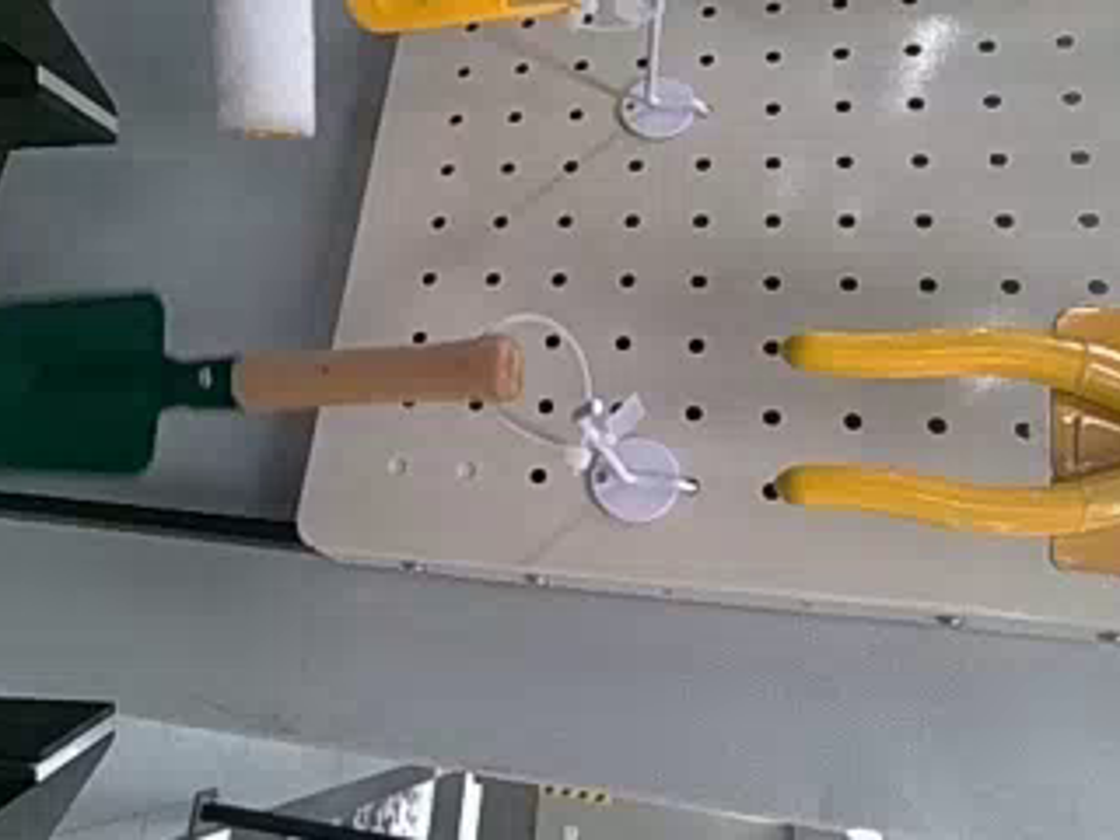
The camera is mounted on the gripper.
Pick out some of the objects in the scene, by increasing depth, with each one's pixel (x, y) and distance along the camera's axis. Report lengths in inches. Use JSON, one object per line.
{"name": "white suction cup hook", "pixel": [635, 481], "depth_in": 11.2}
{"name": "white paint roller", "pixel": [264, 50], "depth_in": 11.9}
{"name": "white suction cup hook", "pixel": [659, 106], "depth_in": 13.3}

